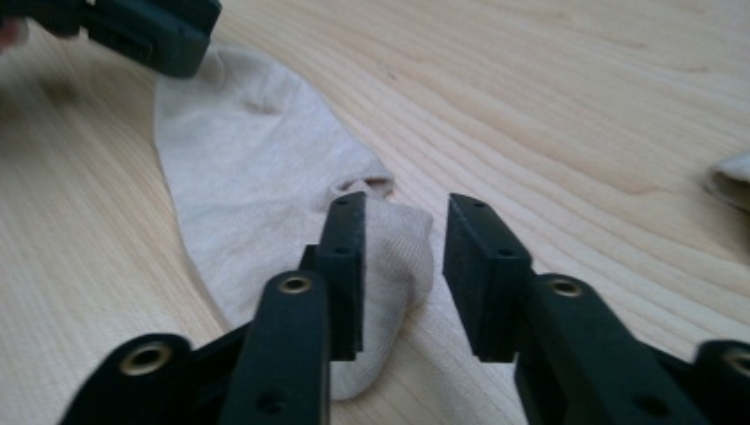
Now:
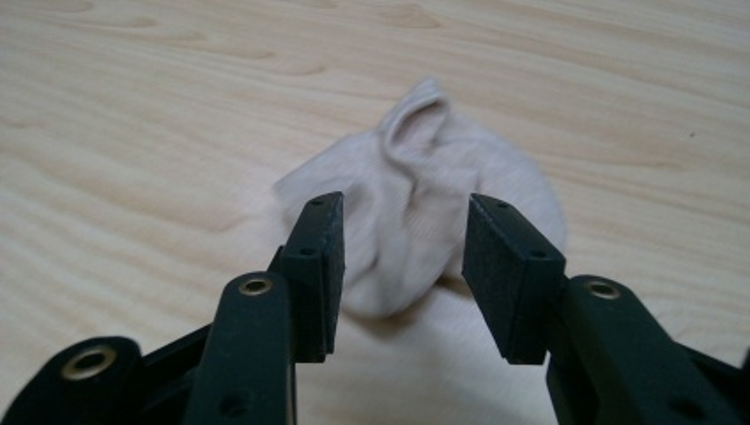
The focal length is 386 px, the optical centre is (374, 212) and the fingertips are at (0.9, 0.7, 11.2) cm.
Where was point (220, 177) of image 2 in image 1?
[619, 145]
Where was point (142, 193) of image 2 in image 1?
[544, 140]
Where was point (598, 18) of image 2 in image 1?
out of view
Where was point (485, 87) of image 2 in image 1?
out of view
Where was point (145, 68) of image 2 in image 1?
[519, 34]
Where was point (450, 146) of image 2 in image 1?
out of view
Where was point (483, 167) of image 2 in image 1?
out of view
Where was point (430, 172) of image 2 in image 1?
out of view
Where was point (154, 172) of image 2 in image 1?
[551, 125]
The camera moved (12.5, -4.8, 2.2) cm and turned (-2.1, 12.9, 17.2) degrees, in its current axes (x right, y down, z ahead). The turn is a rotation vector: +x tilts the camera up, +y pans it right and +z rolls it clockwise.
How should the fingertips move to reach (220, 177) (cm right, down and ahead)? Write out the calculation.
Same point in image 1: (619, 145)
Lens distortion: small
Corrected for the turn = (619, 145) rotated by (2.1, -12.9, -17.2) degrees = (485, 87)
Parallax in x = 485 - 220 = 265 px
Pixels from centre = 485 - 374 = 111 px
Depth = (focal length × move right - pixels from centre × move ahead) / parallax = (386 × 12.5 - 111 × 2.2) / 265 = (4825 - 244.2) / 265 = 4580.8 / 265 = 17.3 cm
Right of the camera = (x - centre x) × depth / focal length = (220 - 374) × 17.3 / 386 = -6.9 cm
Down from the camera = (y - centre y) × depth / focal length = (177 - 212) × 17.3 / 386 = -1.6 cm
From the fingertips = (right, down, depth) - fingertips = (-6.9, -1.6, 17.3) - (0.9, 0.7, 11.2) = (-7.8, -2.3, 6.1) cm
Between the fingers? no
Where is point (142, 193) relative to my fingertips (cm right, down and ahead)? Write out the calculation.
Same point in image 1: (544, 140)
Lens distortion: small
Corrected for the turn = (544, 140) rotated by (2.1, -12.9, -17.2) degrees = (422, 98)
Parallax in x = 422 - 142 = 280 px
Pixels from centre = 422 - 374 = 48 px
Depth = (focal length × move right - pixels from centre × move ahead) / parallax = (386 × 12.5 - 48 × 2.2) / 280 = (4825 - 105.6) / 280 = 4719.4 / 280 = 16.9 cm
Right of the camera = (x - centre x) × depth / focal length = (142 - 374) × 16.9 / 386 = -10.2 cm
Down from the camera = (y - centre y) × depth / focal length = (193 - 212) × 16.9 / 386 = -0.8 cm
From the fingertips = (right, down, depth) - fingertips = (-10.2, -0.8, 16.9) - (0.9, 0.7, 11.2) = (-11.1, -1.5, 5.7) cm
Between the fingers? no
